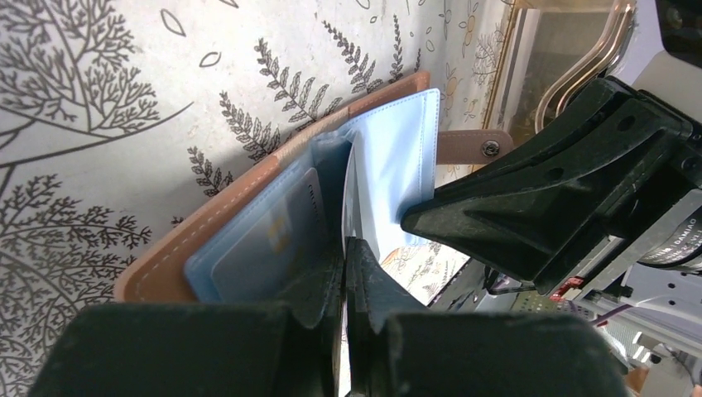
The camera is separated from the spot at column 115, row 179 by 3in.
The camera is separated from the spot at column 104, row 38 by 3in.
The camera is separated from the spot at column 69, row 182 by 3in.
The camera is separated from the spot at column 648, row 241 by 6in.
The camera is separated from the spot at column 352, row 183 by 6in.
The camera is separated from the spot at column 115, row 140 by 3in.
